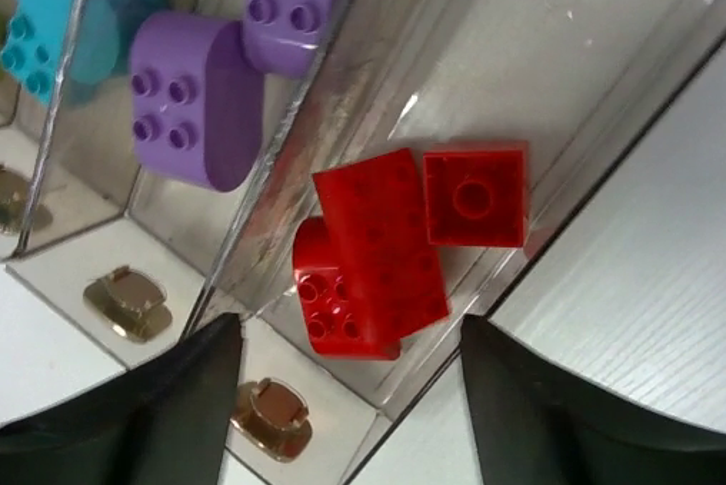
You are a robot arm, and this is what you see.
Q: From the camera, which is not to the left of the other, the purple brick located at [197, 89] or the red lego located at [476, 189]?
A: The red lego
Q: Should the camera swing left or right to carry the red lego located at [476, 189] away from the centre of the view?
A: Left
